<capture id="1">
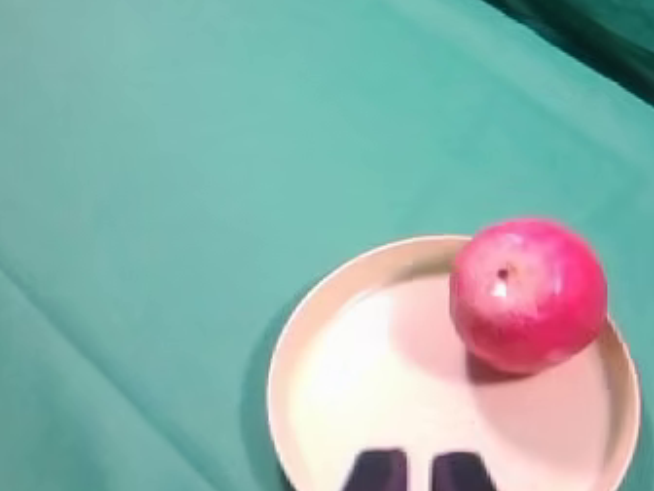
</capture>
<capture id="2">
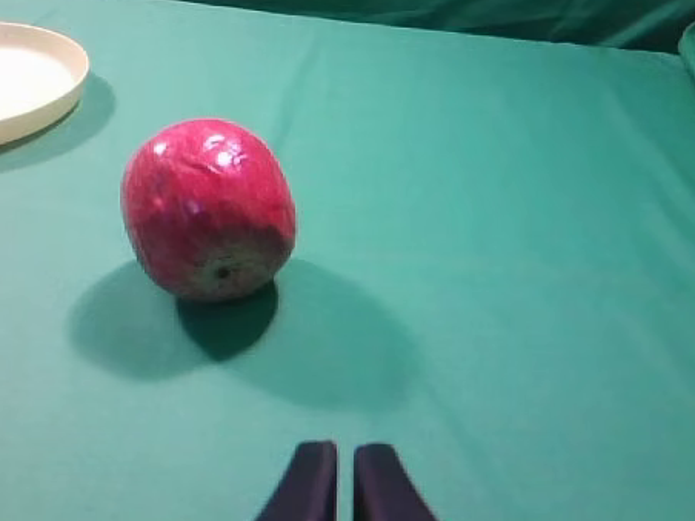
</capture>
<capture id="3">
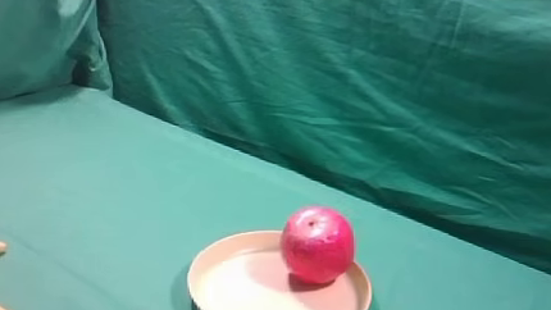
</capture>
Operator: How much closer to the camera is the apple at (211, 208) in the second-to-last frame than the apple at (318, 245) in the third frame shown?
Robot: 34.0 cm.
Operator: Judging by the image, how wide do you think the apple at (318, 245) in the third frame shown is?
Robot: 7.9 cm.
